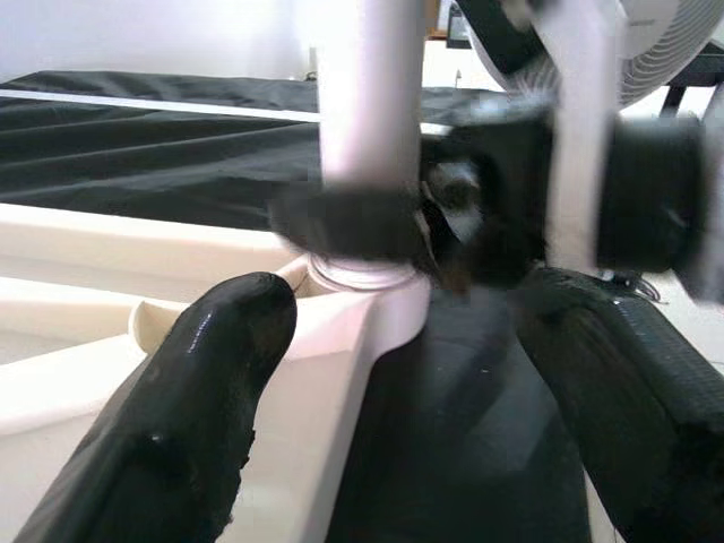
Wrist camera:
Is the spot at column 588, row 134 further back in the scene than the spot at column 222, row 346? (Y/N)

Y

